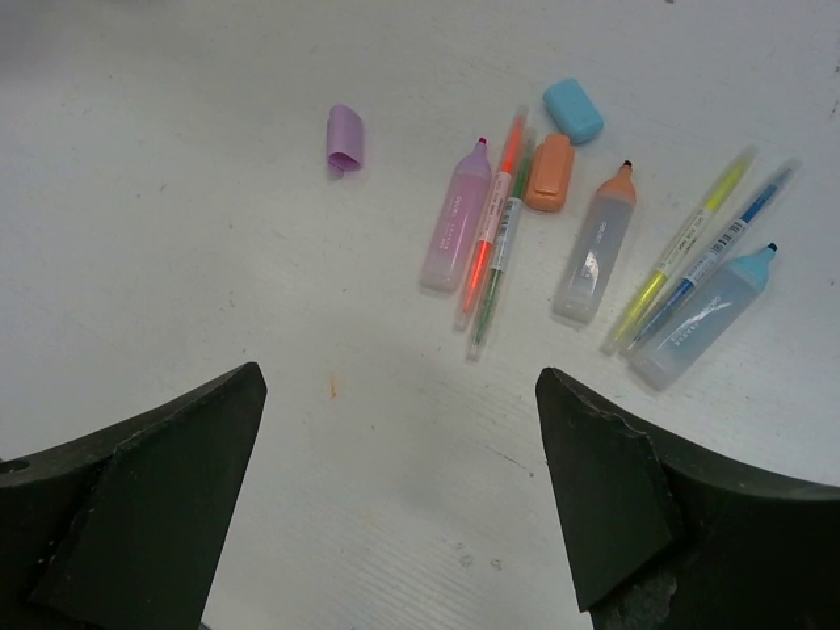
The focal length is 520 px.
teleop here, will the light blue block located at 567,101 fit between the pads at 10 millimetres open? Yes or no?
No.
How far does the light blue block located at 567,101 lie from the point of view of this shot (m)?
0.316 metres.
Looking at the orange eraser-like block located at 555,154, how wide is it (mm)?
About 23 millimetres, judging by the image.
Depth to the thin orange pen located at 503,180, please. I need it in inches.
Estimated at 12.4 inches.
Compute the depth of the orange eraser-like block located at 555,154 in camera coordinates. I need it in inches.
Depth: 12.0 inches.
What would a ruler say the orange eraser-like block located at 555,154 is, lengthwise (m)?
It's 0.048 metres long.
